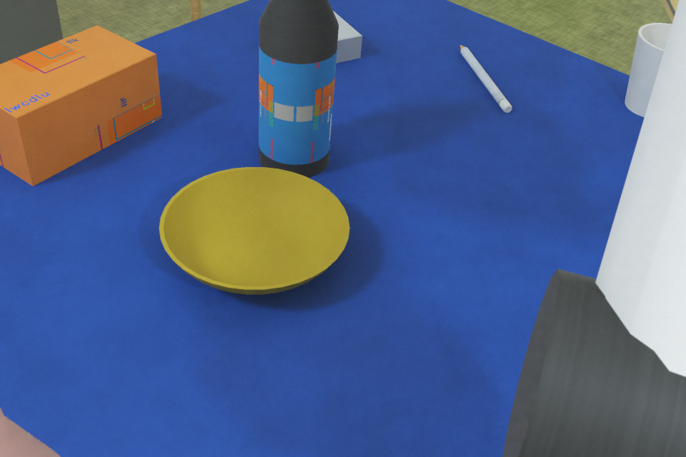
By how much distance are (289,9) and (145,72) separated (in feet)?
0.544

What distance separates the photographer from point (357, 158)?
2.229 feet

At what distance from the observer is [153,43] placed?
0.810 meters

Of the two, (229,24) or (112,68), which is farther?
(229,24)

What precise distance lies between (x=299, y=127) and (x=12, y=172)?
0.235m

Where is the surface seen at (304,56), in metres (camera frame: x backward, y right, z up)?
(-0.577, -0.028, 0.128)

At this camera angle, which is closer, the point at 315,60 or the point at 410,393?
the point at 410,393

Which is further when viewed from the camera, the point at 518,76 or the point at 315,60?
the point at 518,76

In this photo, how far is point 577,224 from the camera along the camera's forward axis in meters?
0.632

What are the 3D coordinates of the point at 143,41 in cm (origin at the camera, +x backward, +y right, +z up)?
(-81.2, -20.8, 19.6)

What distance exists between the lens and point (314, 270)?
547 mm

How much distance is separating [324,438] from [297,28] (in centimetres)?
29.1

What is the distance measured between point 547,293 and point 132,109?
1.546ft

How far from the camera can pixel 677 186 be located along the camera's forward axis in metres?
0.239

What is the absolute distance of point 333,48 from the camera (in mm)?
590

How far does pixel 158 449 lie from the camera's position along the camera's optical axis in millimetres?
447

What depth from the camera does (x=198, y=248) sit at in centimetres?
56.7

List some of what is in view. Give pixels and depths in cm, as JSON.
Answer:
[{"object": "box", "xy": [73, 101], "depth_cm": 61.3}]
